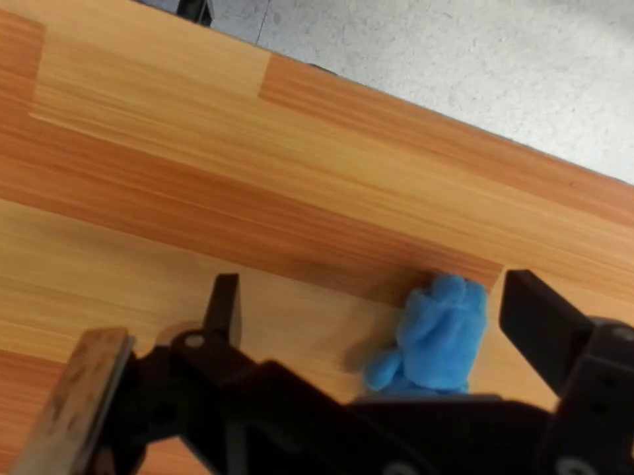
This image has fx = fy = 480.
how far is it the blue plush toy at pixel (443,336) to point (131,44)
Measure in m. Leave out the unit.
0.147
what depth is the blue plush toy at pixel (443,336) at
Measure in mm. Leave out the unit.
176
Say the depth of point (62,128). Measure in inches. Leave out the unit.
6.4
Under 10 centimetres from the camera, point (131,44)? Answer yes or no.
no
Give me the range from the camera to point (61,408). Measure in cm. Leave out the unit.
8.8
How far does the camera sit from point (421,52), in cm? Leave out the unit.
77.5
